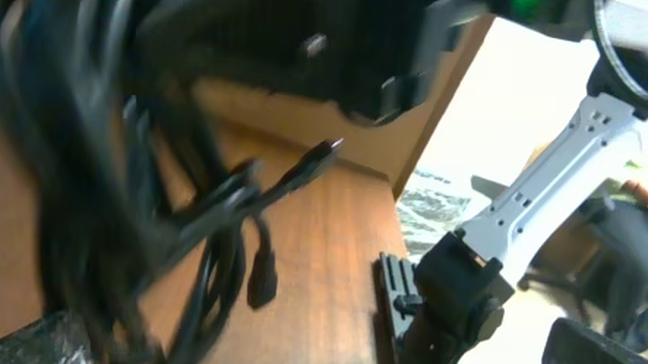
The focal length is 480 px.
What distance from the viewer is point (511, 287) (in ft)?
1.47

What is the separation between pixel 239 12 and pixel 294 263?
515 millimetres

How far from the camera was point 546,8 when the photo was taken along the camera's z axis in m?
0.25

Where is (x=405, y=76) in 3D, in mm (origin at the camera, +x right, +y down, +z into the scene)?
(30, -39, 174)

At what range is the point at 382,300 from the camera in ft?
2.08

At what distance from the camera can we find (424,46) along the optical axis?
0.17m

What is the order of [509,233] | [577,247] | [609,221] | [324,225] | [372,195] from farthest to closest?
[577,247]
[609,221]
[372,195]
[324,225]
[509,233]

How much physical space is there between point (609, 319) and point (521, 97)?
4.034 ft

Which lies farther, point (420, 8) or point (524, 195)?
point (524, 195)

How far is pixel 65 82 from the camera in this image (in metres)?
0.12

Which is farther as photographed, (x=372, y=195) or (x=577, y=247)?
(x=577, y=247)

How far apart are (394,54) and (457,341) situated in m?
0.38

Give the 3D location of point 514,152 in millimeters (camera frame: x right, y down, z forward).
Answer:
(1006, -155, 2505)

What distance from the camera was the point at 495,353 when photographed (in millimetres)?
2104

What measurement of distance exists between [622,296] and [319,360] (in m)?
2.38

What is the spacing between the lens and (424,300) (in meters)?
0.49

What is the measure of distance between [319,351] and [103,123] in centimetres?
44.0

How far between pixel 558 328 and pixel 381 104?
4.11 inches

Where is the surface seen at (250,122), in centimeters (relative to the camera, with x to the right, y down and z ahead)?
(-15.3, -12.6, 99.3)

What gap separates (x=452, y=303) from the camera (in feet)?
1.48

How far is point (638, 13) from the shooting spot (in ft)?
1.12

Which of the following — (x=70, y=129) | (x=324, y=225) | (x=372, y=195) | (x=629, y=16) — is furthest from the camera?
(x=372, y=195)

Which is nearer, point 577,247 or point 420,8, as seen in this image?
point 420,8
